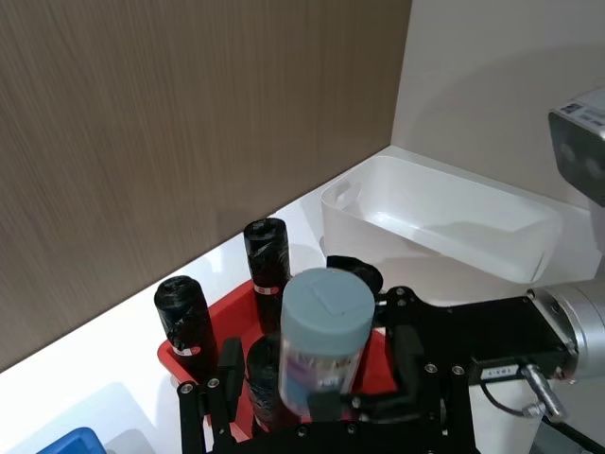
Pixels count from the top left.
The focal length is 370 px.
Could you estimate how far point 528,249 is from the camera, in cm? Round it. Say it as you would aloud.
fifty-six centimetres
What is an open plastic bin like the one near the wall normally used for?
It is normally used for storing or sorting items.
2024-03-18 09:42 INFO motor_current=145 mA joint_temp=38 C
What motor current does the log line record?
The log line records a motor current of 145 mA.
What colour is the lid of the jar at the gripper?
The lid is a greyish blue.
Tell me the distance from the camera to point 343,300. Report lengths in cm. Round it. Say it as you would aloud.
eighteen centimetres
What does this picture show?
A black robotic gripper is at a jar above a red container with dark cylindrical bottles, with an empty white bin behind on a white surface.
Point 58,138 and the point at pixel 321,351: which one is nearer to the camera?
the point at pixel 321,351
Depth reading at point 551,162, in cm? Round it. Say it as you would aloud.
seventy-four centimetres
